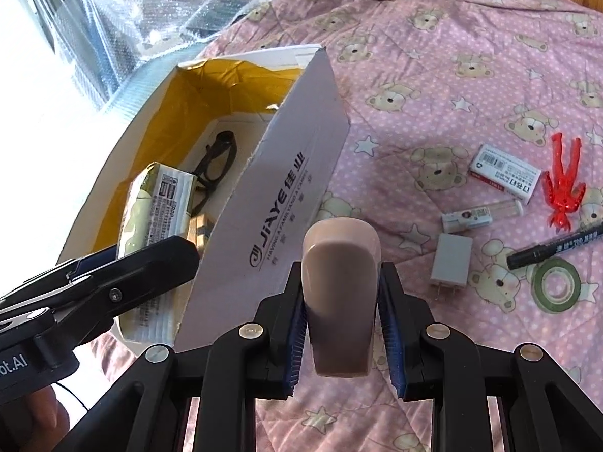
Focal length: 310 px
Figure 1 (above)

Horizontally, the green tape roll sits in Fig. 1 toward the right.
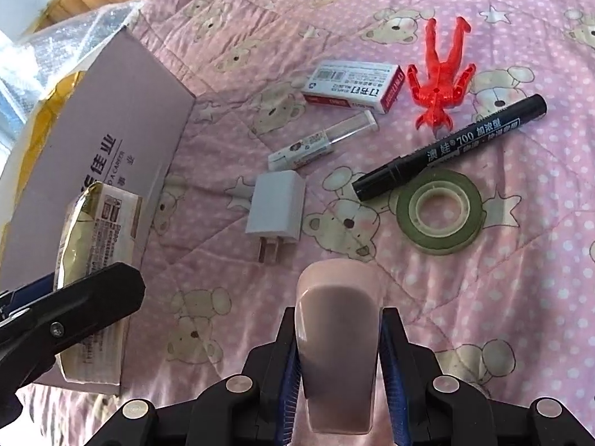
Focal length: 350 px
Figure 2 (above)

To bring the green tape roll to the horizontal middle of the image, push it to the left.
